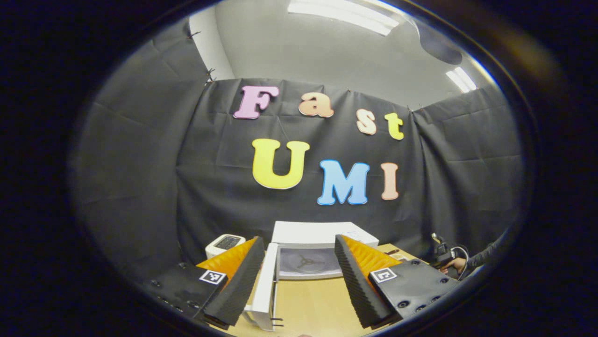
Give me the range from the camera to the surface at (234,128). Report lengths in inches. Answer in JSON.
=> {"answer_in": 34.7}
Checking: how far is the toaster at (225,243) from my camera right now in inches? Answer in JSON.
=> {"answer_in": 20.4}
Estimate how far from the lens the surface at (267,130) is. Report lengths in inches. Answer in JSON.
=> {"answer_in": 36.6}
Looking at this photo, what's the depth of the surface at (370,265) in inches? Answer in JSON.
=> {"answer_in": 3.1}
Tell me how far it is between the toaster at (225,243) and the surface at (386,104). Report lengths in inches. Answer in JSON.
=> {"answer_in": 69.9}
Ranking the surface at (379,109) and the surface at (351,159) by distance from the camera, which comes out farther? Answer in JSON.
=> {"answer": "surface at (379,109)"}
the depth at the surface at (265,150) in inches? Answer in JSON.
=> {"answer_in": 34.8}
